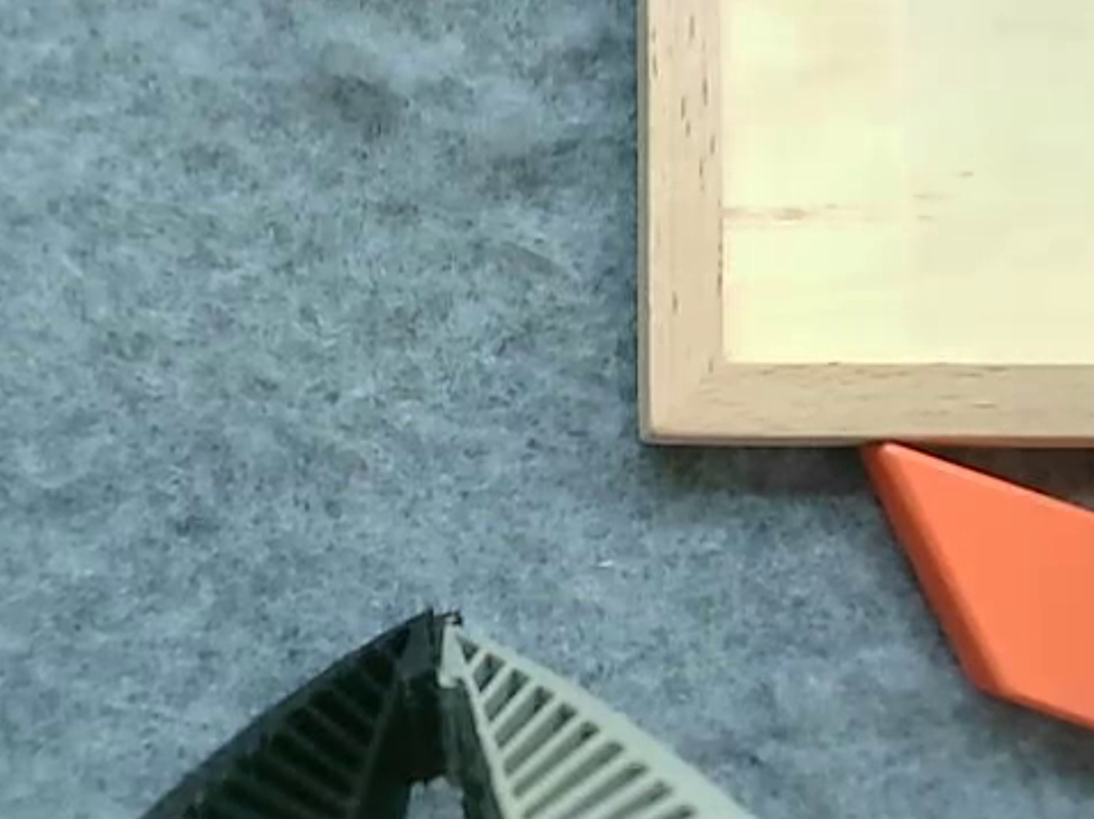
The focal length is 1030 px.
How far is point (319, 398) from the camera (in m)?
0.137
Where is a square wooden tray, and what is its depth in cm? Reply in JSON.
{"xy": [939, 166], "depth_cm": 13.8}
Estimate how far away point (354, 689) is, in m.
0.115
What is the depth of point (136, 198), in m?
0.138
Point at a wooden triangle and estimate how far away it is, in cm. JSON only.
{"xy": [1085, 618], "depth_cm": 12.6}
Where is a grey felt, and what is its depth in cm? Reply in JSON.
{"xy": [200, 269], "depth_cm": 13.8}
